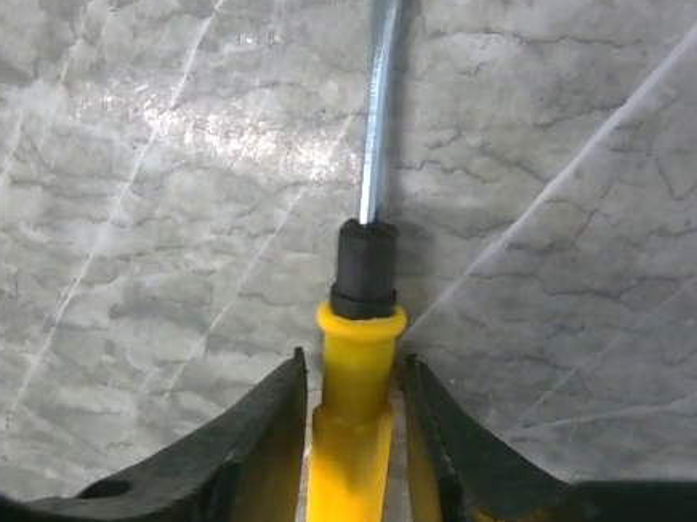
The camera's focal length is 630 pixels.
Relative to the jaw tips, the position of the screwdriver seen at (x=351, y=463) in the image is lower.
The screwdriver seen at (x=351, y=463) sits 0.020 m from the gripper's fingertips.
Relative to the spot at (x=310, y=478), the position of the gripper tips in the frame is higher.
